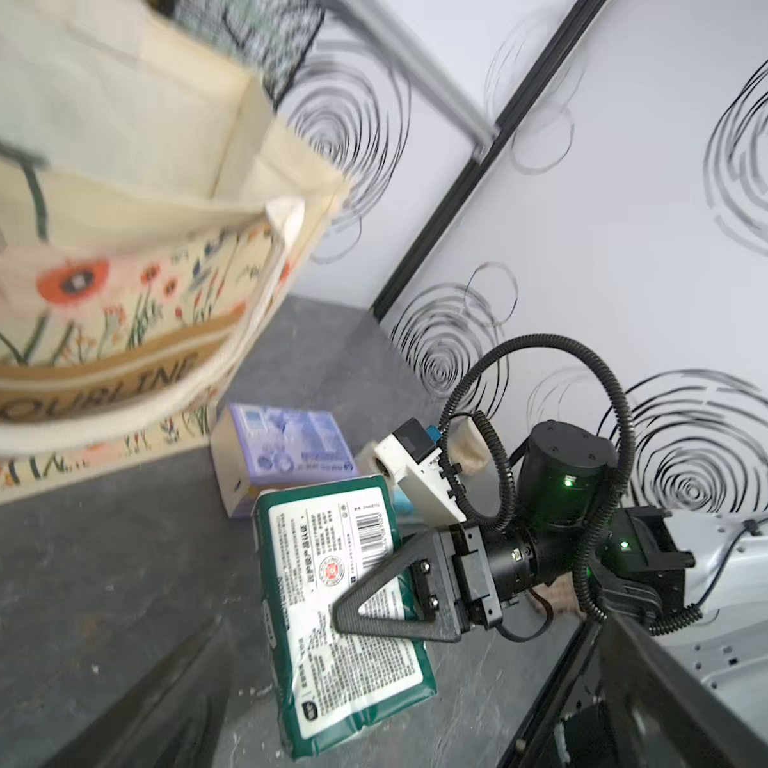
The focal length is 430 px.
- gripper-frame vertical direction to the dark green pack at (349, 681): down
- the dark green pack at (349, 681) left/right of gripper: left
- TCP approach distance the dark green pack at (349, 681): 9 centimetres
